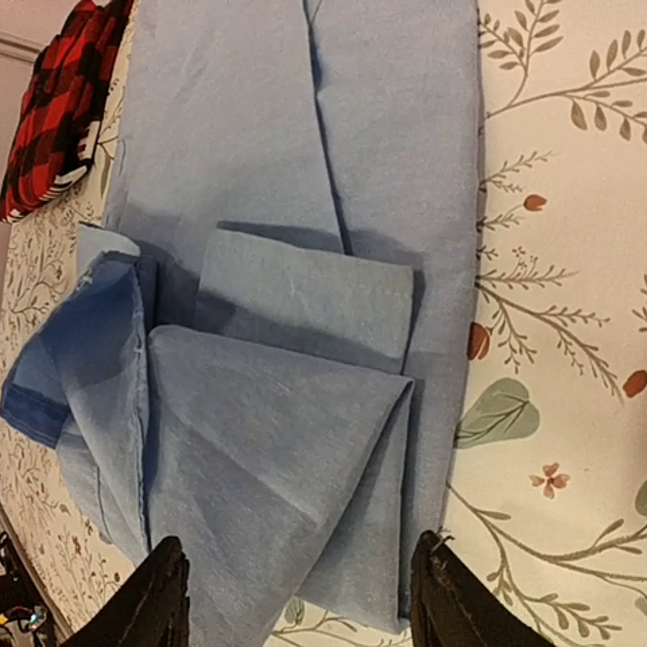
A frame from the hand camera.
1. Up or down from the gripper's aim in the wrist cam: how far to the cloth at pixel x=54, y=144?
Up 8.0cm.
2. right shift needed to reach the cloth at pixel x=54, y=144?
No.
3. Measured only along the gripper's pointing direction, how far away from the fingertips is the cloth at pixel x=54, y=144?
31.6cm.
